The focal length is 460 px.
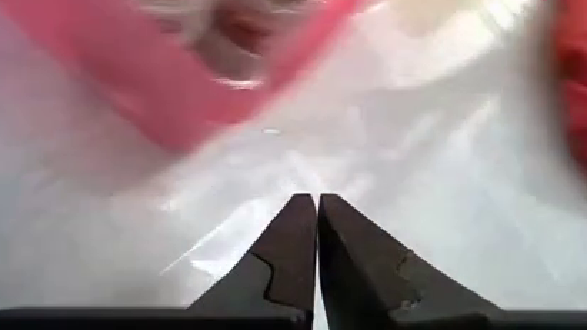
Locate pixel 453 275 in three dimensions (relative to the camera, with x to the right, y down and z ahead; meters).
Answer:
(0.072, 0.050, 0.216)

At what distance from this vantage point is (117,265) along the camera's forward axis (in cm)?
15.4

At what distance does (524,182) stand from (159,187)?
0.648 feet

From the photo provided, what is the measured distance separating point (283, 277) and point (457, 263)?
0.568ft

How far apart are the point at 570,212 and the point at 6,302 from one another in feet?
0.905

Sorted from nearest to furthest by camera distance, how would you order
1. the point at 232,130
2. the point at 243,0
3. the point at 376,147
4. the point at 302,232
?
the point at 302,232 → the point at 243,0 → the point at 232,130 → the point at 376,147

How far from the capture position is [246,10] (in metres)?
0.147

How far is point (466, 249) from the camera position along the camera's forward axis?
22.5 centimetres

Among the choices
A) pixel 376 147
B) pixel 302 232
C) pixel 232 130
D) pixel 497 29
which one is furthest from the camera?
pixel 497 29

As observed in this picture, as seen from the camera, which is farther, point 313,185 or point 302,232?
point 313,185

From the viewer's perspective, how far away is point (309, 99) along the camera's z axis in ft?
0.693

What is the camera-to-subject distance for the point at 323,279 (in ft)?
0.306

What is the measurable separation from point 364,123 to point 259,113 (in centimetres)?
5.4

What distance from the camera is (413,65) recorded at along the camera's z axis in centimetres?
24.9

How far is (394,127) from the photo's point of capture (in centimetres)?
22.9

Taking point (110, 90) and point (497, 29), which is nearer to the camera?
point (110, 90)

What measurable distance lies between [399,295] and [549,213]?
233 millimetres

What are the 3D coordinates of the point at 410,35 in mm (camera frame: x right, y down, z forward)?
(65, -72, 256)

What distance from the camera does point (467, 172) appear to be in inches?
9.50

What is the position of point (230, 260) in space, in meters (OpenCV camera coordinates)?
(-0.023, 0.035, 0.172)

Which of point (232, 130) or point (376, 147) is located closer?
point (232, 130)

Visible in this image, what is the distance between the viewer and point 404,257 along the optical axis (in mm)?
75

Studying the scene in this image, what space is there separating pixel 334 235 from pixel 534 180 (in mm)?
219
